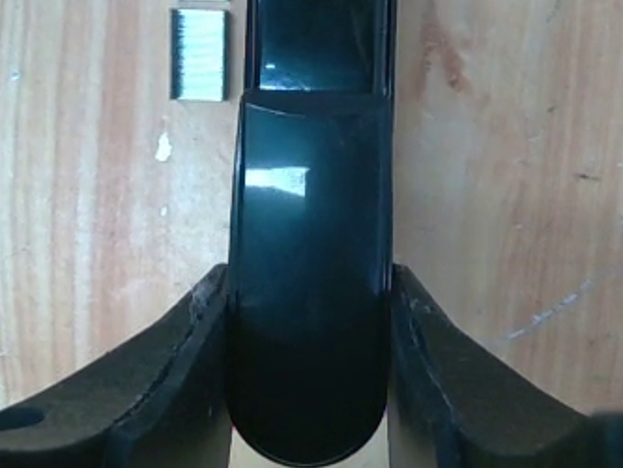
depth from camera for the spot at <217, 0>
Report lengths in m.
0.172 metres
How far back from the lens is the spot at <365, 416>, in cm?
12.6 centimetres
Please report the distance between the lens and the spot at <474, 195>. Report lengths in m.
0.176 metres
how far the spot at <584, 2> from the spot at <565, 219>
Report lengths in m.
0.052 metres
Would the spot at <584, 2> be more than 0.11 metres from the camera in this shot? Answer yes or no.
yes
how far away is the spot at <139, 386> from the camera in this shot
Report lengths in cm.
8.8 centimetres
